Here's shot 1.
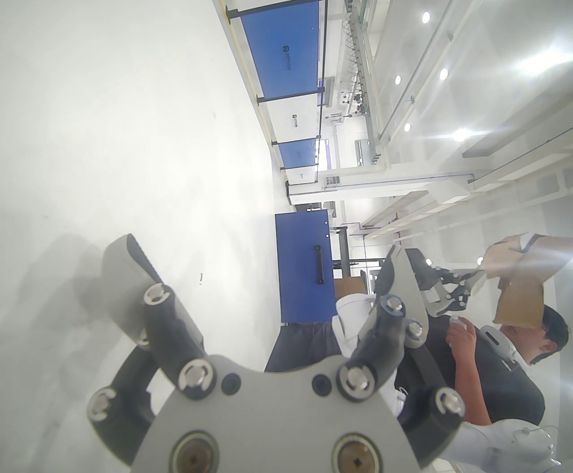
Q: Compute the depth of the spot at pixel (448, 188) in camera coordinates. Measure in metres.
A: 5.06 m
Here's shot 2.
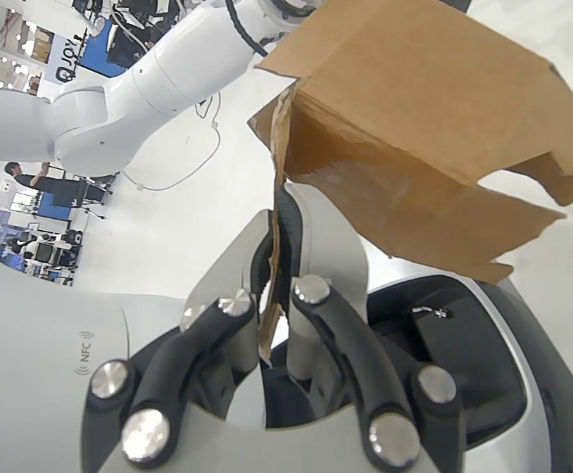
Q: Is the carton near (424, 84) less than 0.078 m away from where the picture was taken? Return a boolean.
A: False
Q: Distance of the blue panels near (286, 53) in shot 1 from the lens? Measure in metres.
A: 2.76 m
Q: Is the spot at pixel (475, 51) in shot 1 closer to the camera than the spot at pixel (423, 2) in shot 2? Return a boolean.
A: False
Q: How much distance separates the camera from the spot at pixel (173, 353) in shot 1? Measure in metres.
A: 0.07 m
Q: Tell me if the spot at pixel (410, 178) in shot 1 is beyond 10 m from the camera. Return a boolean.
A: False
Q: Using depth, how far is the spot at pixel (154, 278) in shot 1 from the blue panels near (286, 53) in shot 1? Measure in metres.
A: 3.63 m
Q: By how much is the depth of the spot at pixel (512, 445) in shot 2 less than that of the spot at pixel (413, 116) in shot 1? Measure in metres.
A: 4.46 m
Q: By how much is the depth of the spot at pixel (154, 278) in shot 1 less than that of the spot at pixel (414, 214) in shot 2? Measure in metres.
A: 0.05 m
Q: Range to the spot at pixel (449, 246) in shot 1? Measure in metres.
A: 5.51 m
